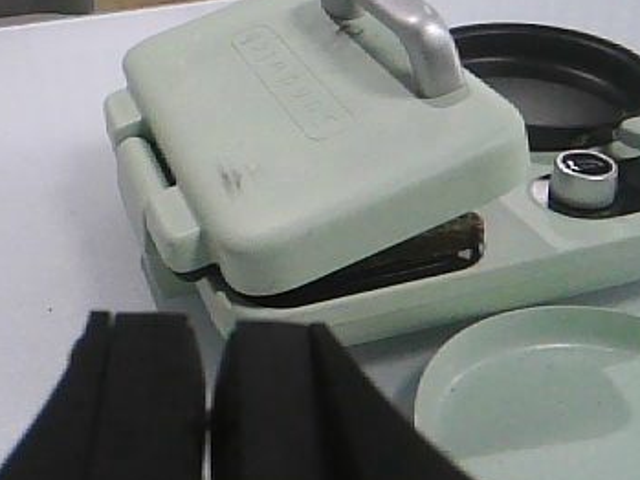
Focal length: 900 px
<question>Say whether the spot at x=85, y=46 sits closer to the lens than the spot at x=44, y=178 does.</question>
<answer>no</answer>
<question>Work out how far the spot at x=226, y=55 is from the camera's viewpoint.</question>
<answer>0.545 m or so.</answer>
<question>Using depth, how far is the spot at x=85, y=46 from the spot at x=57, y=358?</question>
<answer>They're about 0.441 m apart.</answer>
<question>I want to know how far the spot at x=402, y=330 is from the camera.</question>
<answer>Estimated at 0.472 m.</answer>
<question>How far from the camera would you say the spot at x=620, y=21 is?</question>
<answer>The depth is 0.903 m.</answer>
